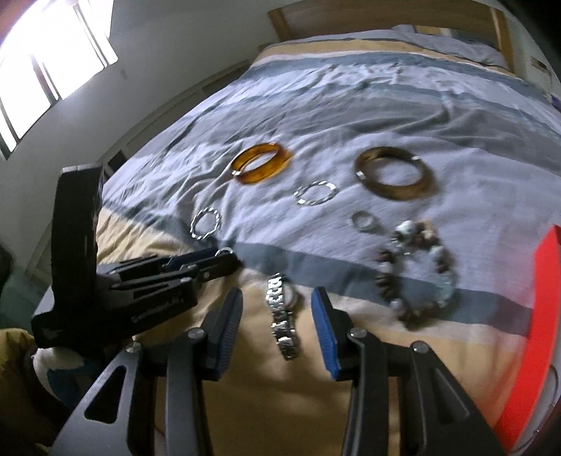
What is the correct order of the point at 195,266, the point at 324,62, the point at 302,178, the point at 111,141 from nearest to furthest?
the point at 195,266
the point at 302,178
the point at 324,62
the point at 111,141

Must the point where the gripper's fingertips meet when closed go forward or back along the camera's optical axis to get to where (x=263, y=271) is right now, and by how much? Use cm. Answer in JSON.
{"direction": "forward", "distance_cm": 3.5}

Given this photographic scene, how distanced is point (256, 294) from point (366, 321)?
7.9cm

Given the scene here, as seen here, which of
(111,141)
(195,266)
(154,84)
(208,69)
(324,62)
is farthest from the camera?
(208,69)

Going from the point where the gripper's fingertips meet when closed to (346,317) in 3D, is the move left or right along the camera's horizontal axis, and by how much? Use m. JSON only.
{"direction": "right", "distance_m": 0.031}

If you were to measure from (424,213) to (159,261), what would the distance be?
23.9cm

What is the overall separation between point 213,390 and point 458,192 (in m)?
0.251

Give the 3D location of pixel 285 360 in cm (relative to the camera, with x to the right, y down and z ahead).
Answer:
(0.5, 7.4, 11.3)

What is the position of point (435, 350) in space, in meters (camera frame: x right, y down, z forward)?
(0.090, 0.066, 0.084)

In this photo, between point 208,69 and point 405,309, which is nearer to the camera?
point 405,309

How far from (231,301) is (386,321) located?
90 millimetres

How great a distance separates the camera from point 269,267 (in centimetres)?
16.4

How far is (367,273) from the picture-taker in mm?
133

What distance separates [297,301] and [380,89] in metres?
0.426

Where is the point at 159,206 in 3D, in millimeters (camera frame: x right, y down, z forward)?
(-180, -46, 293)

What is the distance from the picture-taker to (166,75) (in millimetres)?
1054

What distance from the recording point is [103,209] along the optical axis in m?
0.435

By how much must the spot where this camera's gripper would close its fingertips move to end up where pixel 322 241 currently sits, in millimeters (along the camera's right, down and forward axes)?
(33, -32, 31)

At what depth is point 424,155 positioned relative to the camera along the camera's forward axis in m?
0.178

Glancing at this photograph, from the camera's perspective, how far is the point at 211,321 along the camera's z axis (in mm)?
87

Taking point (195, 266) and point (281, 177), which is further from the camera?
point (281, 177)

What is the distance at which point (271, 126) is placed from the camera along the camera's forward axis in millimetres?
330

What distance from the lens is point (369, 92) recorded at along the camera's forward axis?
0.318 m

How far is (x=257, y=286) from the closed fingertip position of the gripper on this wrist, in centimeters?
3.3

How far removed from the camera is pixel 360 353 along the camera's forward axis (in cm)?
6.6

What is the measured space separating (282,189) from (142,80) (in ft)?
4.968

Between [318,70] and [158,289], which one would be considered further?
[318,70]
